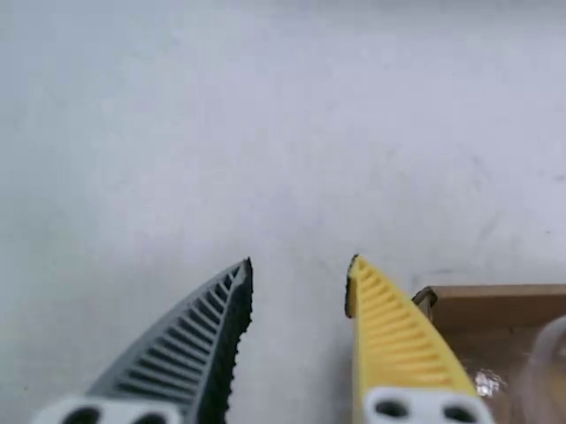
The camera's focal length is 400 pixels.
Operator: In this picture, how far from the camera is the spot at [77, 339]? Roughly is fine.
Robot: 20 cm.
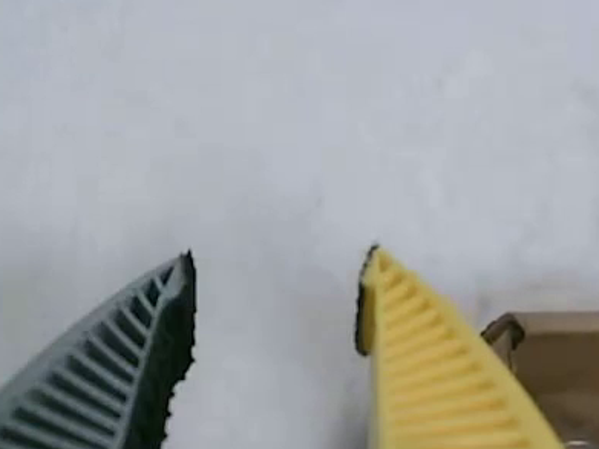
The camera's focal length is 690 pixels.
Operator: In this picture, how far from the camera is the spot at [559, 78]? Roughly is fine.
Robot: 26 cm.
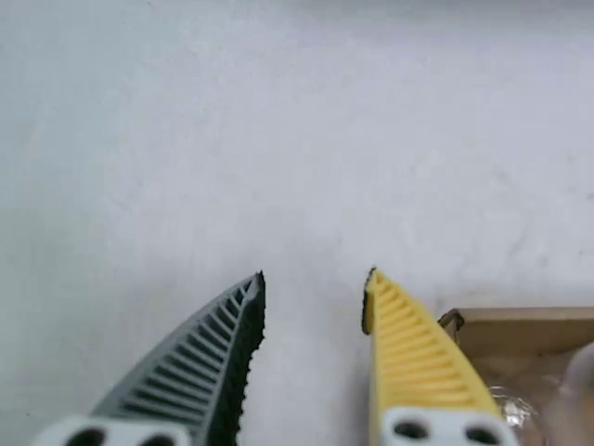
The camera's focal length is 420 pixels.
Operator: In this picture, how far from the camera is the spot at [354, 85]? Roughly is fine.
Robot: 30 cm.
